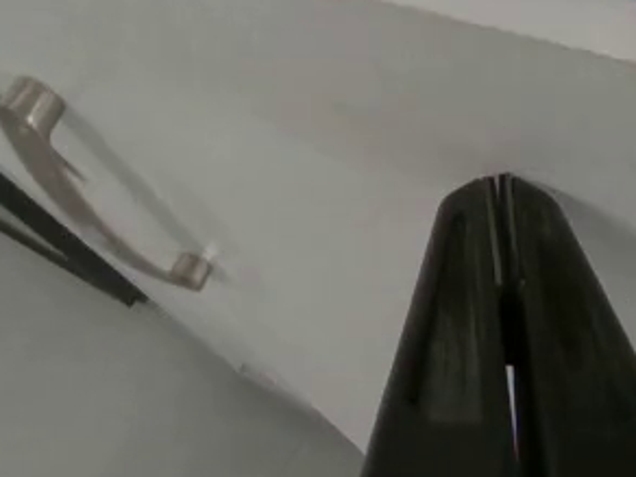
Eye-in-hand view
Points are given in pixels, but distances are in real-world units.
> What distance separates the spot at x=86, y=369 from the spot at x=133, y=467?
roughly 17 cm
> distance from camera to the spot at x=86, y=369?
Looks like 111 cm.
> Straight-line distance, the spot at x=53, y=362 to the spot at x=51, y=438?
My estimate is 11 cm.
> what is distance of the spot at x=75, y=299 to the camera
Close to 117 cm.
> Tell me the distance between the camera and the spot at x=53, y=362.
Roughly 113 cm from the viewpoint.
